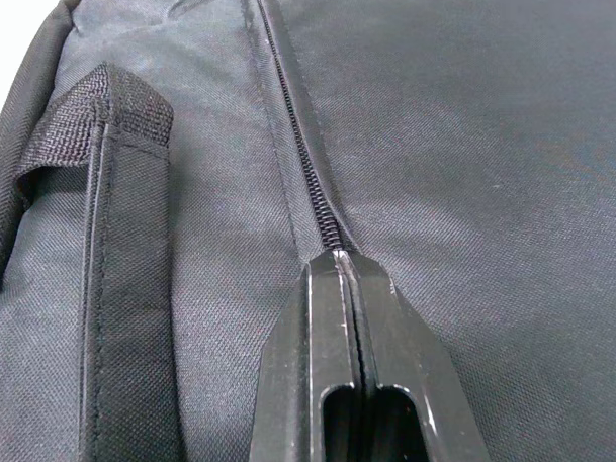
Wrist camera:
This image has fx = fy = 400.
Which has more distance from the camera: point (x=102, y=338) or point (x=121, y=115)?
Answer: Point (x=121, y=115).
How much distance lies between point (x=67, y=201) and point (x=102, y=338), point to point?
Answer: Approximately 4.6 cm.
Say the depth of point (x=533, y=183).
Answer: Approximately 11.7 cm.
